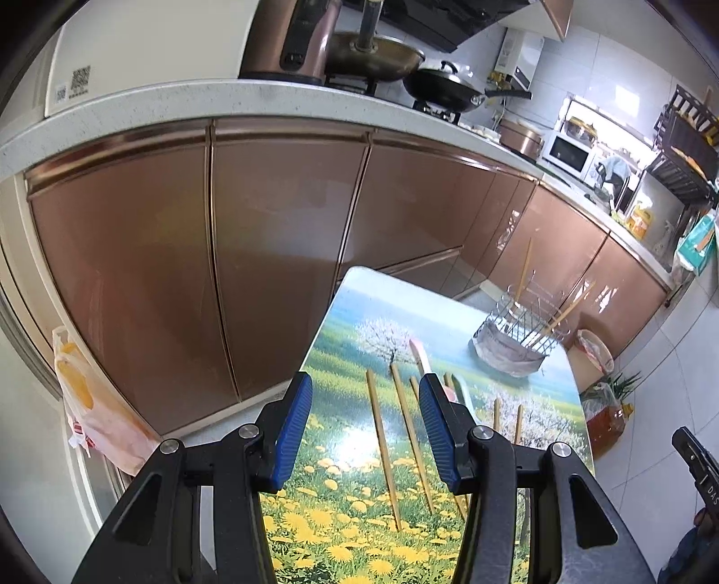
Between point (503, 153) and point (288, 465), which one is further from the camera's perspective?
point (503, 153)

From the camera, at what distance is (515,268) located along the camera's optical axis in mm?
1362

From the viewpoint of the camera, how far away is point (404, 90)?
0.929m

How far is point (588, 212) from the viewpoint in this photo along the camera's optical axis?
94.1 centimetres

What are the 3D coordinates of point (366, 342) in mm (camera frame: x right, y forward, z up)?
(3, 451, -61)

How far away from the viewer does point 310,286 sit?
1.833 feet

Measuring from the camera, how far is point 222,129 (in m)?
0.248

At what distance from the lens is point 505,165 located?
761 millimetres

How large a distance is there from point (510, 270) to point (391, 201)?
3.729 feet

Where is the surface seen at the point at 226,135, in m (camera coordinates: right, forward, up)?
(-0.168, 0.258, 0.206)

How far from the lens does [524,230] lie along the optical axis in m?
1.253

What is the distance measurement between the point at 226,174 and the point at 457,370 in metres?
0.470

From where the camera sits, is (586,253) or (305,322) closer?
(305,322)

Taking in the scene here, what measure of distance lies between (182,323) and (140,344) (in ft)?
0.292

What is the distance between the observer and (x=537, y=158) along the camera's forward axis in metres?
1.429

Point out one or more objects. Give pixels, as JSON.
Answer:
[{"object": "plastic bag", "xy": [90, 404]}]

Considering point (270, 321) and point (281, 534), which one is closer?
point (281, 534)

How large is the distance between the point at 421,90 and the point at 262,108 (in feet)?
2.433
